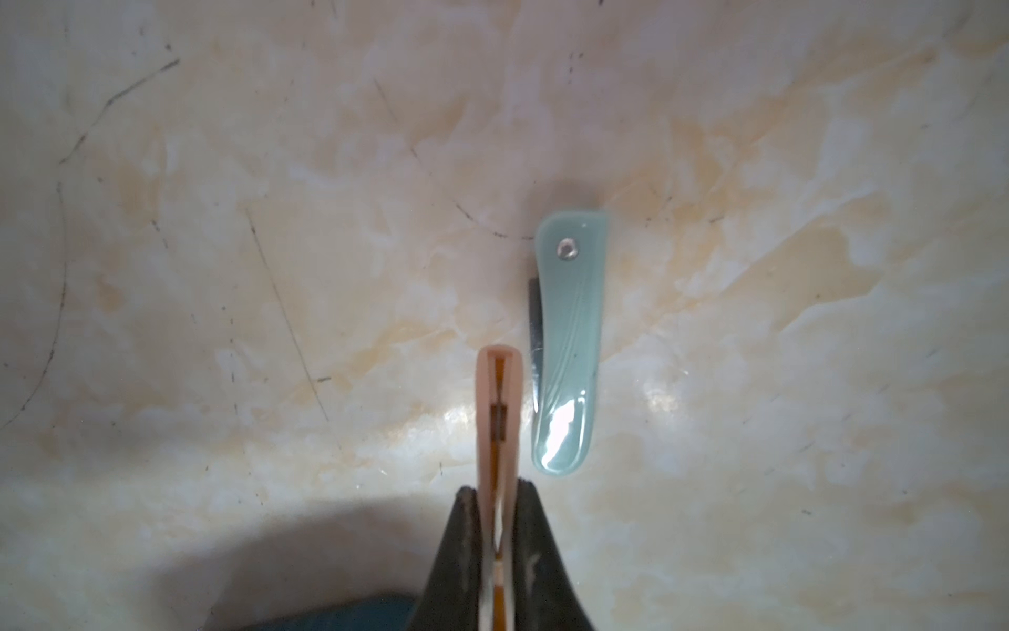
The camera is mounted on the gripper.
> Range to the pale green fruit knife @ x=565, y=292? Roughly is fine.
~11 cm
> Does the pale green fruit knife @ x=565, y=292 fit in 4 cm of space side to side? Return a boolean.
true
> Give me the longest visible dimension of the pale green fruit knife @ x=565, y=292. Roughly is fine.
~9 cm
